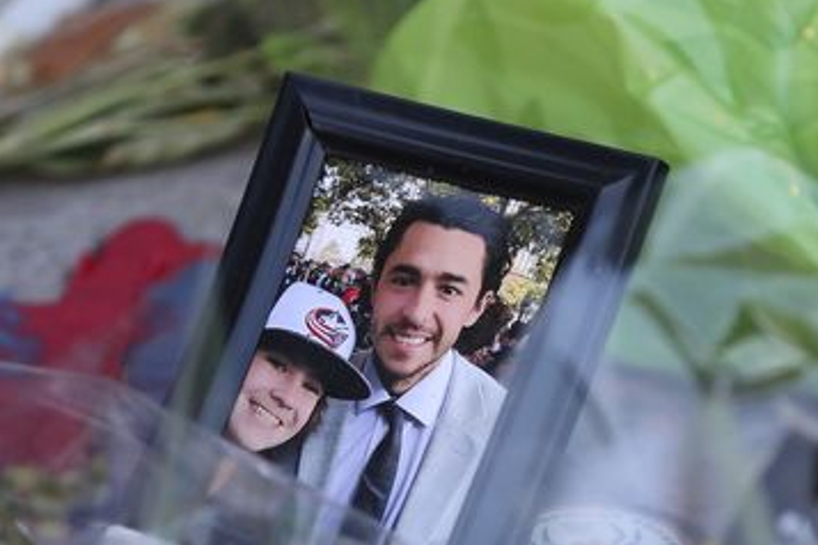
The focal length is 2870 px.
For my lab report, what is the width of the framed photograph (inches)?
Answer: It's about 6 in across.
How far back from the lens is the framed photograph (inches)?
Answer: Looks like 40 in.
